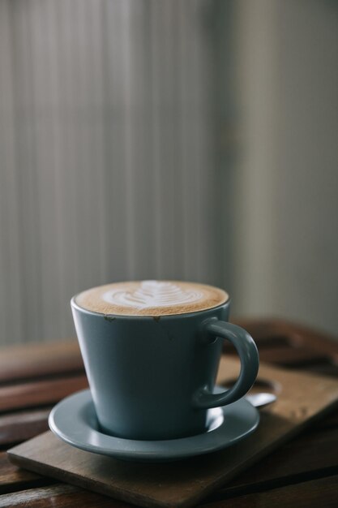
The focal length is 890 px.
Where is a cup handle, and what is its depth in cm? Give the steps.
Pixel: (246, 363)
Edges: (223, 405), (235, 325)
Size in the image = sqrt((235 - 223)**2 + (405 - 325)**2) = 81 px
True size ~ 5.3 cm
Distance = focal length * true size / size in the image = 890 * 5.3 / 81 = 58.2 cm
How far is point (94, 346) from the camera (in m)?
0.595
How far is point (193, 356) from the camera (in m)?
0.592
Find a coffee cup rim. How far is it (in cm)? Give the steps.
Pixel: (147, 317)
Edges: (72, 307), (229, 304)
Size in the image = sqrt((229 - 72)**2 + (307 - 304)**2) = 157 px
True size ~ 10.9 cm
Distance = focal length * true size / size in the image = 890 * 10.9 / 157 = 61.8 cm
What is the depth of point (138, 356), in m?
0.580
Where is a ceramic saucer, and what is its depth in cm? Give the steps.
Pixel: (96, 441)
Edges: (52, 430), (250, 433)
Size in the image = sqrt((250 - 52)**2 + (433 - 430)**2) = 198 px
True size ~ 13.4 cm
Distance = focal length * true size / size in the image = 890 * 13.4 / 198 = 60.2 cm
